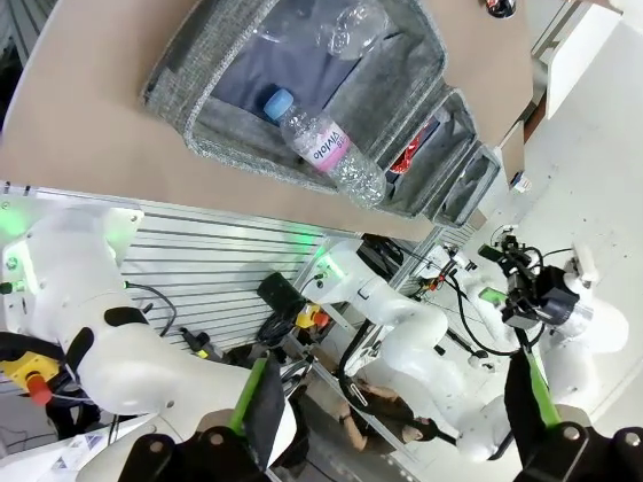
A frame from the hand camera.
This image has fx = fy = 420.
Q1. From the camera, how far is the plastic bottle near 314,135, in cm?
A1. The camera is 41.8 cm from the plastic bottle near 314,135.

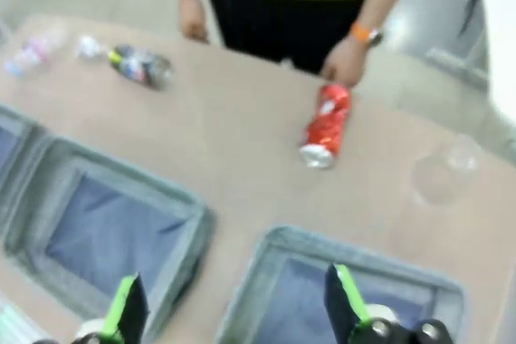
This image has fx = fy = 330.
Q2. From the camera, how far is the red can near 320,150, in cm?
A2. The camera is 44.4 cm from the red can near 320,150.

